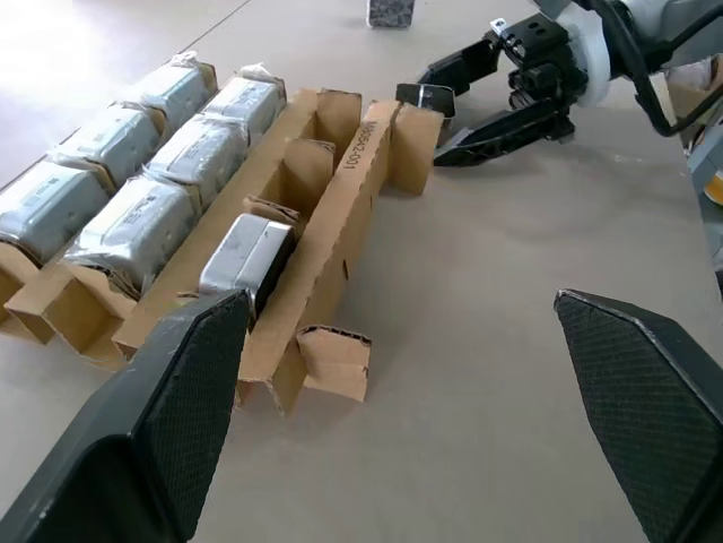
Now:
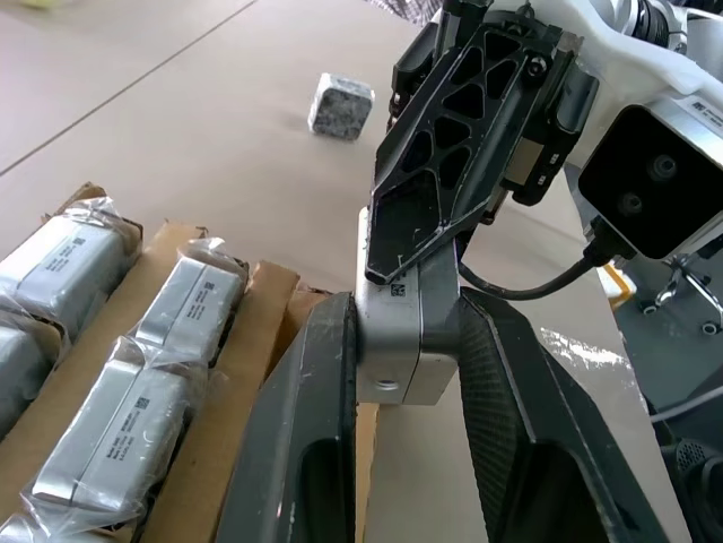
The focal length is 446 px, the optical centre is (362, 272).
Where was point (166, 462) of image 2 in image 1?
[220, 170]
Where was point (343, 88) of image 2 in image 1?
out of view
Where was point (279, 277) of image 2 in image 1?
[312, 95]
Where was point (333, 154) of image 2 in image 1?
[387, 39]
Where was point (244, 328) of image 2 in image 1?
[282, 121]
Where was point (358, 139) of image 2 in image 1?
[411, 25]
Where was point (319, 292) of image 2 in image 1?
[334, 91]
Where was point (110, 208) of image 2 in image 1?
[194, 58]
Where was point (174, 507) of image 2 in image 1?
[226, 196]
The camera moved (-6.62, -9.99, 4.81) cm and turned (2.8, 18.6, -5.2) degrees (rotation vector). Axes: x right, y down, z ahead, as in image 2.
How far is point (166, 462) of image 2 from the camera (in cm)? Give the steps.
In image 1: (220, 170)
Lens distortion: small
Corrected for the turn = (220, 170) rotated by (-2.8, -18.6, 5.2) degrees = (50, 155)
Parallax in y = 155 - 462 = -307 px
Pixels from centre = 155 - 272 = -117 px
Depth = (focal length × move down - pixels from centre × move ahead) / parallax = (446 × (-9.99) - (-117) × 4.81) / (-307) = (-4455.54 - (-562.77)) / (-307) = -3892.77 / (-307) = 12.7 cm
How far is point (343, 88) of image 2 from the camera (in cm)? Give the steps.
In image 1: out of view, so can't triangulate
Estimated depth ≈ 33.1 cm
